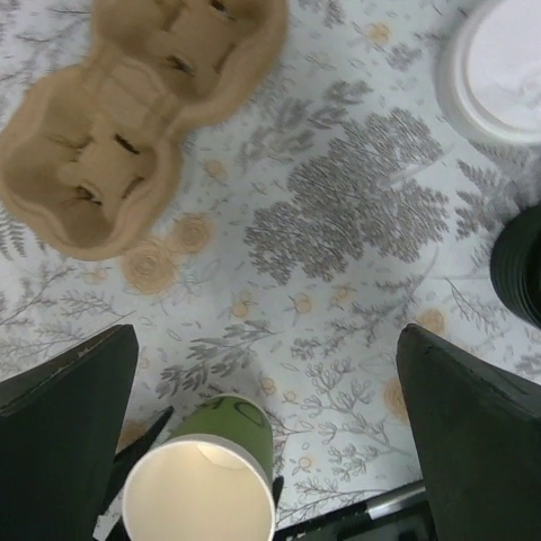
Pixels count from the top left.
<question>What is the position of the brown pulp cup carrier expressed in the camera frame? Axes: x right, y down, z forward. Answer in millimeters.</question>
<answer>(-61, -137, 319)</answer>
